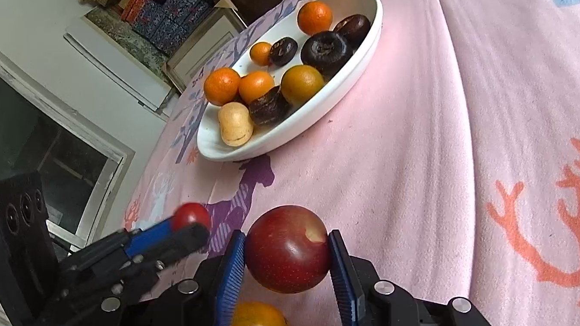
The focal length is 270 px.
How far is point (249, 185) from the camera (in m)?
0.25
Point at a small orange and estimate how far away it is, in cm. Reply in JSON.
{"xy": [315, 17], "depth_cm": 27.2}
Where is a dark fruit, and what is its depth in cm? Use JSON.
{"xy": [286, 249], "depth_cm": 10.3}
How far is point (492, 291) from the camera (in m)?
0.08
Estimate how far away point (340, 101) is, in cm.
21.6
